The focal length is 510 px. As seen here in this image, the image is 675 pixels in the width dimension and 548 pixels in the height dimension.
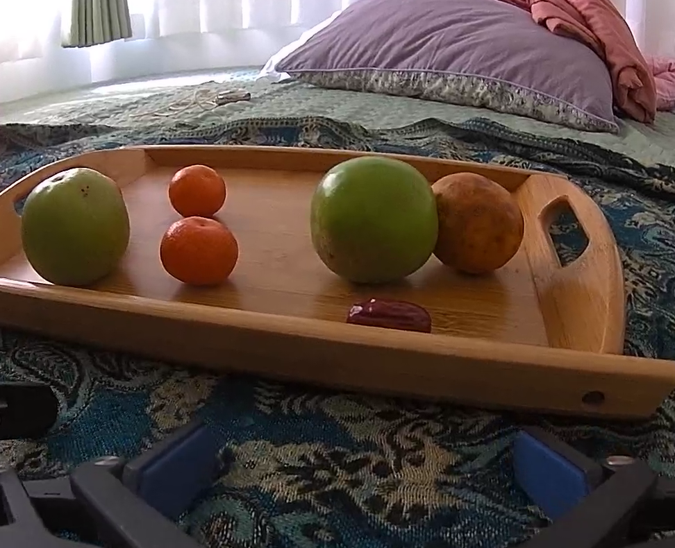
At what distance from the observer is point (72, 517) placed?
75 mm

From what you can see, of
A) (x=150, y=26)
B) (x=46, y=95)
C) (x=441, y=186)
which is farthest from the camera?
(x=150, y=26)

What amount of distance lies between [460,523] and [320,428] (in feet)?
0.193

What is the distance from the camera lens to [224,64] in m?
1.717

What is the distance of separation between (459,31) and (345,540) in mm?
951

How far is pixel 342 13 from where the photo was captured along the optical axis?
1032mm

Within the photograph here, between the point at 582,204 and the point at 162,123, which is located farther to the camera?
the point at 162,123

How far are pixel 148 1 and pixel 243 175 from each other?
1.636 m

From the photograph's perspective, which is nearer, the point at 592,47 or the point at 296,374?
the point at 296,374

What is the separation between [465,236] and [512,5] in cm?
95.1

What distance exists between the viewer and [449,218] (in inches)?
9.07

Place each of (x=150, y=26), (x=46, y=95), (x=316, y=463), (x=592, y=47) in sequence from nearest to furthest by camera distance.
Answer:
(x=316, y=463) → (x=592, y=47) → (x=46, y=95) → (x=150, y=26)

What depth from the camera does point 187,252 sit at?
0.228 m

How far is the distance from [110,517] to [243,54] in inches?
72.34

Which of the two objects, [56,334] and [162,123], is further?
[162,123]

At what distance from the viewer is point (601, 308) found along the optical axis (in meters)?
0.184

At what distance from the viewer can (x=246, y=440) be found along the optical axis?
0.535 feet

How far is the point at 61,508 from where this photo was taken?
0.075 m

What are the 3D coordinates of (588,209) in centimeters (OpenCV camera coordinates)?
(13.3, -3.6, 25.3)

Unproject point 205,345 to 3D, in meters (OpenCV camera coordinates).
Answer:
(-0.049, 0.026, 0.187)

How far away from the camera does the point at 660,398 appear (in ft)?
0.500

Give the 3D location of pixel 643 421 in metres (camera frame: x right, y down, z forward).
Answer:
(0.111, 0.053, 0.160)

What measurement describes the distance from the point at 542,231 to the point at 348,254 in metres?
0.132
